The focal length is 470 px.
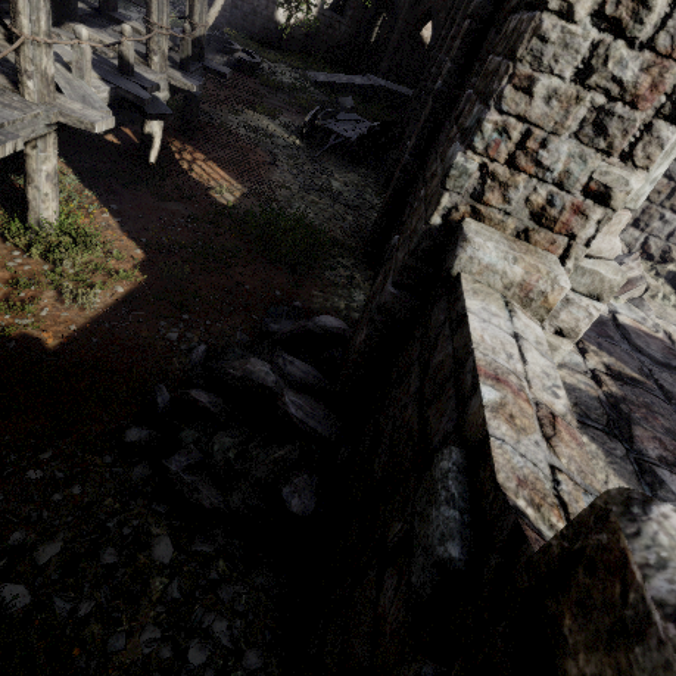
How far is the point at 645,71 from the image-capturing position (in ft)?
10.8

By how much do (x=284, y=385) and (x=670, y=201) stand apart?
26.4ft

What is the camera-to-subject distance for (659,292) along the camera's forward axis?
8766 millimetres

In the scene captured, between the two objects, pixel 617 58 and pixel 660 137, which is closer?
pixel 617 58

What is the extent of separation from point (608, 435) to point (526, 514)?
322 centimetres

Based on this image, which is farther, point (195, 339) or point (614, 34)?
point (195, 339)

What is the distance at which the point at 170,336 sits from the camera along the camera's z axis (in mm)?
6269

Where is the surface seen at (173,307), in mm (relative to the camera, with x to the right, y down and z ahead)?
(-2449, -475, 6761)

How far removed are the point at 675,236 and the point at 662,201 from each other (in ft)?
2.54

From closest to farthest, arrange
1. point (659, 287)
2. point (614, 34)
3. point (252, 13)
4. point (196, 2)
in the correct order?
point (614, 34) → point (659, 287) → point (196, 2) → point (252, 13)

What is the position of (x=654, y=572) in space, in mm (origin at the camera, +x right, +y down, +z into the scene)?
(463, 342, 751)

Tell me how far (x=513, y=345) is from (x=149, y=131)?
9.58 m

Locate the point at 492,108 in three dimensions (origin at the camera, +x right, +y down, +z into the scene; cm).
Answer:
(114, -173, 353)

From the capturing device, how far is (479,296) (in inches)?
135

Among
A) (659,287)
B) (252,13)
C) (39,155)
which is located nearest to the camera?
(39,155)

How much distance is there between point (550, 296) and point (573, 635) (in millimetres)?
3219

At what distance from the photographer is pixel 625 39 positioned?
10.5 ft

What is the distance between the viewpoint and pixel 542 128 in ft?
11.7

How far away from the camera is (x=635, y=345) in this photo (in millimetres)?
6599

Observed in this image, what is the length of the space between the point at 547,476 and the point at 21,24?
6.88 meters

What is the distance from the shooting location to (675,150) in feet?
12.8

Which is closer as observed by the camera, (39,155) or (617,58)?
(617,58)

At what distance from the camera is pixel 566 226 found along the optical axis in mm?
3920
